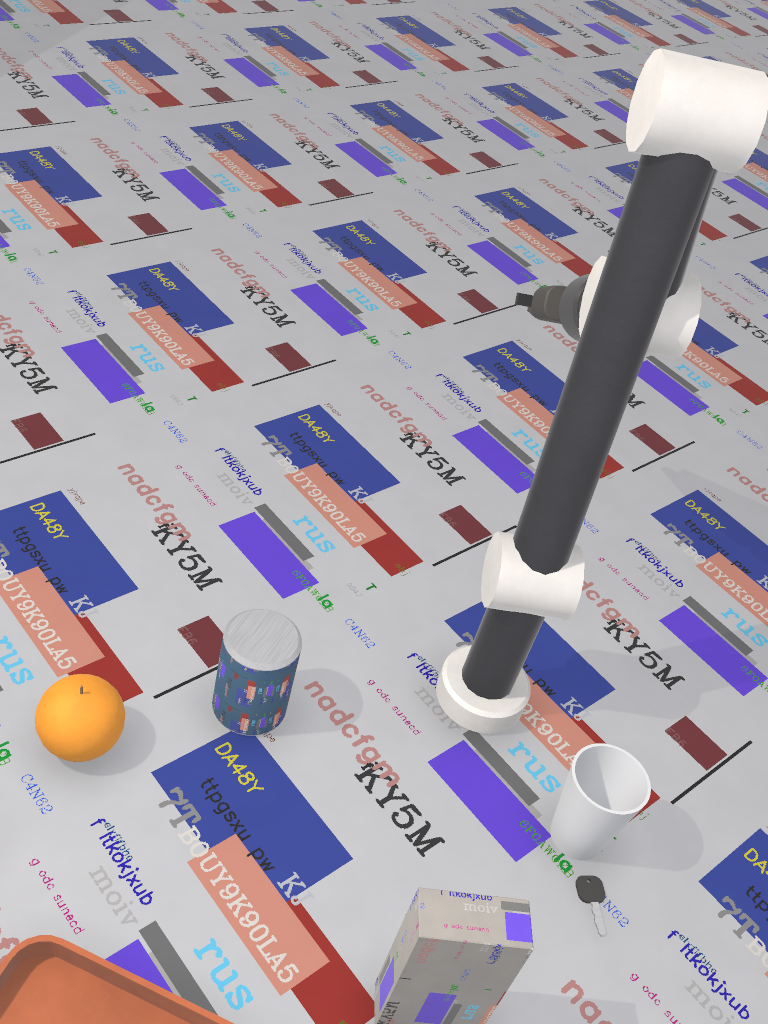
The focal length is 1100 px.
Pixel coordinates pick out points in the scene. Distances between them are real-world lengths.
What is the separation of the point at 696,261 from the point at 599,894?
134.4 centimetres

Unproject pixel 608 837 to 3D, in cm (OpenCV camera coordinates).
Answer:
(20.7, 30.0, 101.7)

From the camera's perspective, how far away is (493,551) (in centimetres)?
104.2

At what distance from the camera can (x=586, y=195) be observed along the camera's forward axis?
213.5 cm

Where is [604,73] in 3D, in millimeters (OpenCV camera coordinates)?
(531, -1056, 2657)

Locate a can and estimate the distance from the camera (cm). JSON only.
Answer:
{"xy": [256, 671], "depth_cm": 100.5}

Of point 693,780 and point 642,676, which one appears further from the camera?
point 642,676

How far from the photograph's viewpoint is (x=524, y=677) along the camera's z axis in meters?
1.16

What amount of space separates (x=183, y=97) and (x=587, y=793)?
1.57 metres

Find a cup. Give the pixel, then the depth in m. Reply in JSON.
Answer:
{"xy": [607, 788], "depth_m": 1.056}

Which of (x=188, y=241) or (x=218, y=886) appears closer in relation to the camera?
(x=218, y=886)

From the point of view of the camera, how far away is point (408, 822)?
104.3cm

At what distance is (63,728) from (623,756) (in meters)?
0.51

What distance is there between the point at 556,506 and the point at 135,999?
1.743 ft

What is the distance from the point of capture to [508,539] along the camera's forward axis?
1020mm

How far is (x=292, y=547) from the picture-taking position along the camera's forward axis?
1276 millimetres

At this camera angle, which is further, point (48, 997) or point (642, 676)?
point (642, 676)

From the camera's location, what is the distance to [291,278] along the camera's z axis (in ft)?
5.57

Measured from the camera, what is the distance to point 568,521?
97.7cm
